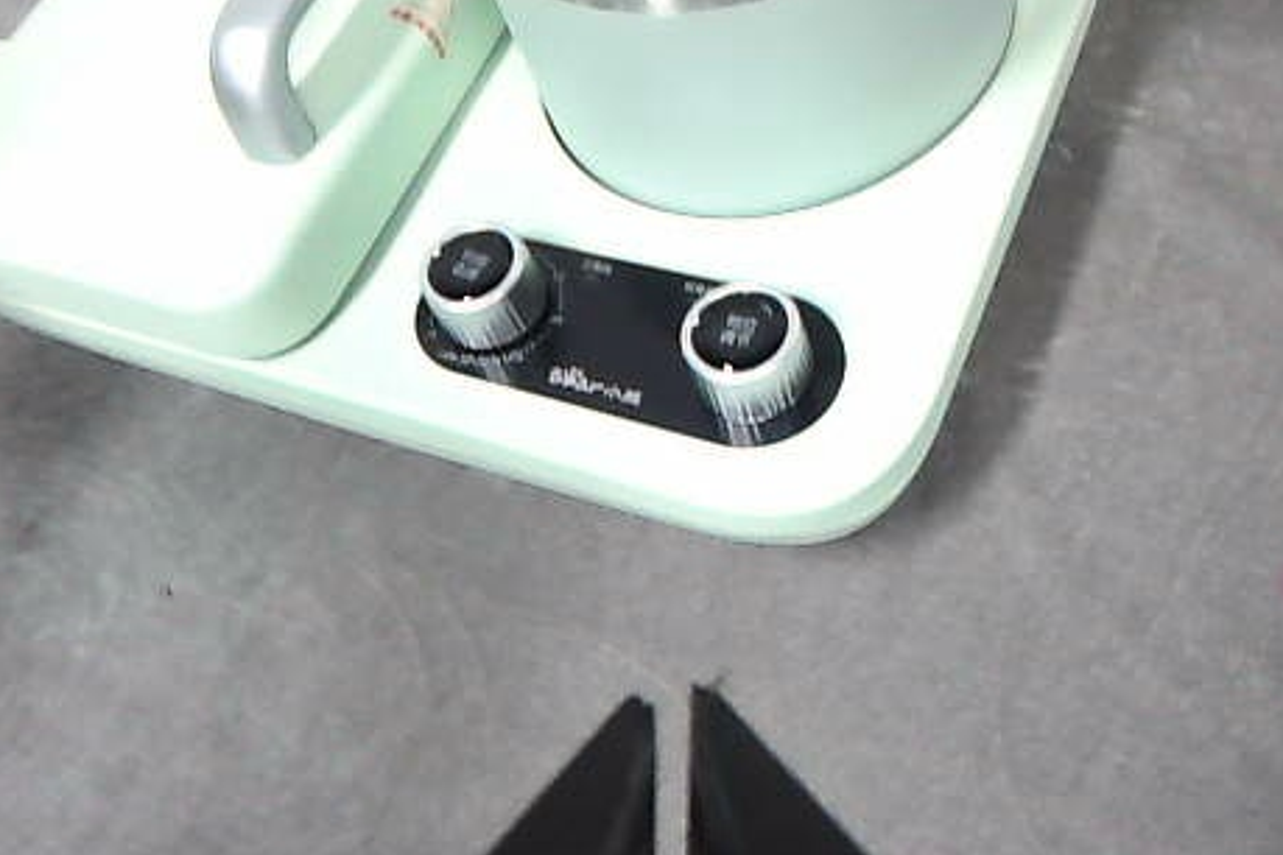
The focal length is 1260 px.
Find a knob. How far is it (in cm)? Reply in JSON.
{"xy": [484, 278], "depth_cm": 36.0}
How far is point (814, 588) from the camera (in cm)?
37.3
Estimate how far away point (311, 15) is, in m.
0.385
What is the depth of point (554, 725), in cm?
36.9
